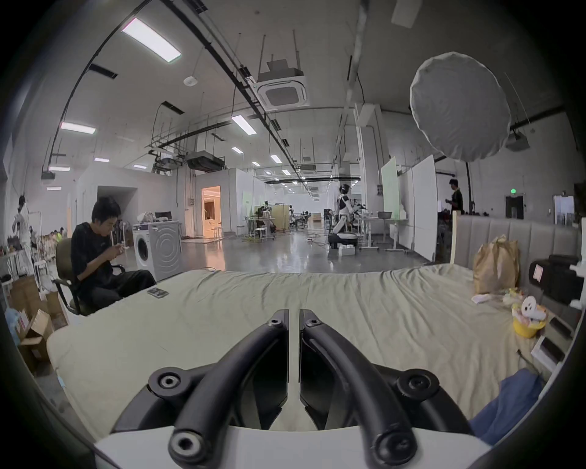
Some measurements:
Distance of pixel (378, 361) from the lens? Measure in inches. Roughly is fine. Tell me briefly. The distance between the lens and pixel (378, 361) is 13 in.
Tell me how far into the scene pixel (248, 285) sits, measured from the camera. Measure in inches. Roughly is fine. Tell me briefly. The z-distance from the camera to pixel (248, 285) is 35 in.
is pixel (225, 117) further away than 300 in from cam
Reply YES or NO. NO
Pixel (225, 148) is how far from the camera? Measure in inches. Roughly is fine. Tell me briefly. The distance between the lens and pixel (225, 148) is 271 in.
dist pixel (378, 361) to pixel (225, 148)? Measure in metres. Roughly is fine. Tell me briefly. The direct distance between pixel (378, 361) and pixel (225, 148) works out to 8.47 m.
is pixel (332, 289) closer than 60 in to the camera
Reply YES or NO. YES
